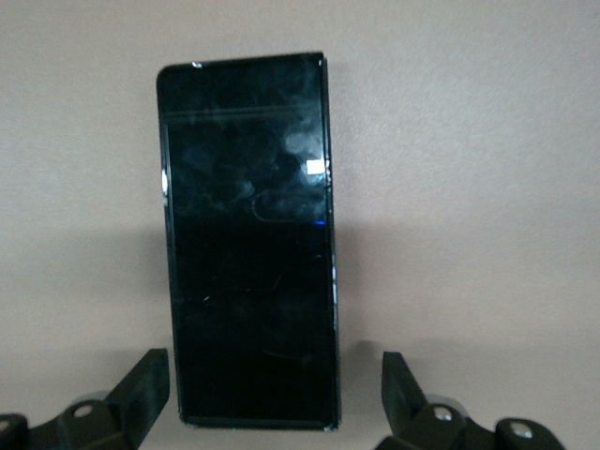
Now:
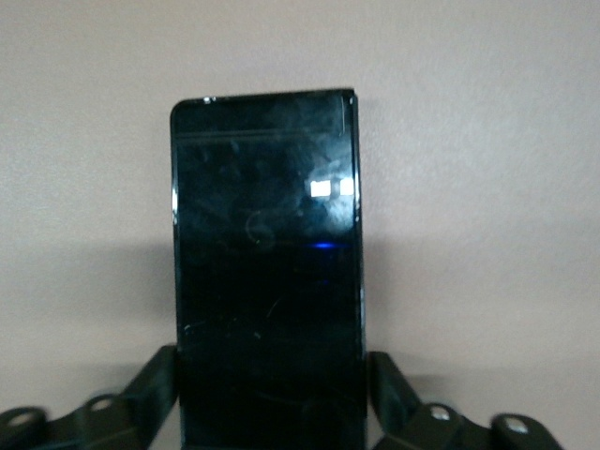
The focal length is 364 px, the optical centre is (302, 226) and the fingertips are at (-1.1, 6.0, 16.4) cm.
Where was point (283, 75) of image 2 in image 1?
[260, 41]
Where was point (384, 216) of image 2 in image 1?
[355, 171]
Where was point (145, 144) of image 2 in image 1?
[134, 109]
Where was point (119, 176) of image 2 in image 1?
[112, 140]
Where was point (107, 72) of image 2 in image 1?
[95, 40]
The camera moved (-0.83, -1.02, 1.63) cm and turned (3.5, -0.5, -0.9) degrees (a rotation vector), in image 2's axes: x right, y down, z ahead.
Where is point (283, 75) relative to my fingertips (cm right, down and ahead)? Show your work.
Match in image 1: (260, 41)
Lens distortion: small
Without the rotation = (260, 41) rotated by (-3.5, 0.5, 0.9) degrees = (267, 68)
Parallax in x = 267 - 283 = -16 px
Pixels from centre = 267 - 302 = -35 px
Depth = (focal length * move right - pixels from centre * move ahead) / parallax = (364 * (-0.83) - (-35) * 1.63) / (-16) = (-302.12 - (-57.05)) / (-16) = -245.07 / (-16) = 15.3 cm
Right of the camera = (x - centre x) * depth / focal length = (283 - 302) * 15.3 / 364 = -0.8 cm
Down from the camera = (y - centre y) * depth / focal length = (75 - 226) * 15.3 / 364 = -6.3 cm
From the fingertips = (right, down, depth) - fingertips = (-0.8, -6.3, 15.3) - (-1.1, 6.0, 16.4) = (0.3, -12.3, -1.1) cm
If I closed now, would that point be between the fingertips? no
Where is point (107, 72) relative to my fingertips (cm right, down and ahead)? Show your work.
Match in image 1: (95, 40)
Lens distortion: small
Without the rotation = (95, 40) rotated by (-3.5, 0.5, 0.9) degrees = (108, 65)
Parallax in y = 65 - 72 = -7 px, too small to triangulate
Depth by eye ≈ 15.2 cm
Right of the camera = (x - centre x) * depth / focal length = (107 - 302) * 15.2 / 364 = -8.1 cm
Down from the camera = (y - centre y) * depth / focal length = (72 - 226) * 15.2 / 364 = -6.4 cm
From the fingertips = (right, down, depth) - fingertips = (-8.1, -6.4, 15.2) - (-1.1, 6.0, 16.4) = (-7.0, -12.4, -1.2) cm
If I closed now, would that point be between the fingertips? no
